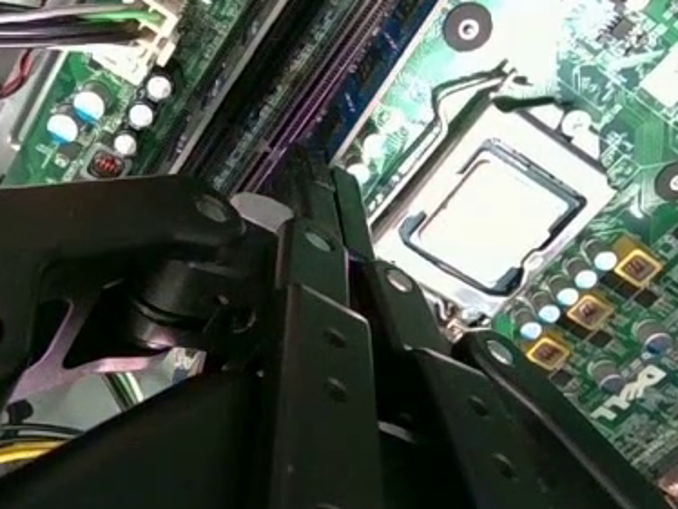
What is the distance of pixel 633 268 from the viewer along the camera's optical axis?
8.37 inches

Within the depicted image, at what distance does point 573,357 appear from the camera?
23.8cm

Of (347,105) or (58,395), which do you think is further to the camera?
(58,395)

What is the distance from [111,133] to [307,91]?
5.2cm

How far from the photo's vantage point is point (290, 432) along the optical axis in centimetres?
7.6

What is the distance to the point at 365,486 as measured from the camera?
7.5 centimetres

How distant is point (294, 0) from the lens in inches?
6.53

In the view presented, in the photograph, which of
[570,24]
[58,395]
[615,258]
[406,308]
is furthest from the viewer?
[58,395]

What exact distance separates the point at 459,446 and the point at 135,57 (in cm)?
11.0

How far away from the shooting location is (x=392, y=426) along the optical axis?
101 millimetres

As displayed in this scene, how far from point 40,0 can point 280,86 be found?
0.066 meters

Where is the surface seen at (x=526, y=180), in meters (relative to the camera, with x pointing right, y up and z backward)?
(0.049, 0.020, -0.198)

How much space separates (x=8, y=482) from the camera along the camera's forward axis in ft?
0.209

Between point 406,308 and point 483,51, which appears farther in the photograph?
point 483,51

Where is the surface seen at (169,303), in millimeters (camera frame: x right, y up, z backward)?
(-27, -8, -112)

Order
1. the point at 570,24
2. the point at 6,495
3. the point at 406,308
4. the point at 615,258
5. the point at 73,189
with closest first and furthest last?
the point at 6,495 → the point at 73,189 → the point at 406,308 → the point at 570,24 → the point at 615,258

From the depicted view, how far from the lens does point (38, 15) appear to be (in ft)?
0.421

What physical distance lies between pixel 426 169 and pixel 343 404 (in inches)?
4.72

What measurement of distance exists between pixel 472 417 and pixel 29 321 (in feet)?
0.184

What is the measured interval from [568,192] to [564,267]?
2.4 cm

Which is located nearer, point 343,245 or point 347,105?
point 343,245

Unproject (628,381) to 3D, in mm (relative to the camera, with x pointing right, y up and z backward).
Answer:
(93, -41, -244)

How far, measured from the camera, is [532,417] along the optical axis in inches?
4.59
